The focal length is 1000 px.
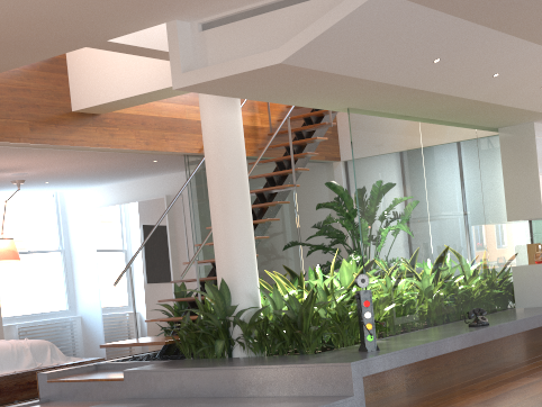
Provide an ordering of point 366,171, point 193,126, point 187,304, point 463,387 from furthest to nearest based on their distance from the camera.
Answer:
point 193,126 → point 187,304 → point 366,171 → point 463,387

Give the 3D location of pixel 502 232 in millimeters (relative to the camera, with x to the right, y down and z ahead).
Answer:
(2395, 296, 10267)

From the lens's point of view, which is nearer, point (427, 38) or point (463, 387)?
point (427, 38)

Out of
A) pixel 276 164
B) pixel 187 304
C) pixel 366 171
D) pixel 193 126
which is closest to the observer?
pixel 366 171

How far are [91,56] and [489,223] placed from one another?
4223 millimetres

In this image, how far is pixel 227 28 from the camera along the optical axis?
6.55m

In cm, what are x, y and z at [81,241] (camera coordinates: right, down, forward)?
(-254, 51, 1350)

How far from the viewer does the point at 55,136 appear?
867 cm

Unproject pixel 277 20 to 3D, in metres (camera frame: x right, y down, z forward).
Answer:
(0.04, -1.13, 6.31)

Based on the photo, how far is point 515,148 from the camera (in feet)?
33.9

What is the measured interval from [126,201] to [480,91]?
5.93 m

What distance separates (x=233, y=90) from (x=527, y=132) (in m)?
4.43

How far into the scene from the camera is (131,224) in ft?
42.0

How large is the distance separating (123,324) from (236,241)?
5421 mm

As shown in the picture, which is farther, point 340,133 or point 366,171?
point 340,133

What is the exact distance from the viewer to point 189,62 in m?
6.69

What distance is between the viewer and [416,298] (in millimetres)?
8648

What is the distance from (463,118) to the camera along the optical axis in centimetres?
944

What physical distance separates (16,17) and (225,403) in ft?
9.24

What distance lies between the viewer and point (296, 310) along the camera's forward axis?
7749 mm

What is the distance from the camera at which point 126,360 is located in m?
8.94

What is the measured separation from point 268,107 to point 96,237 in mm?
3434
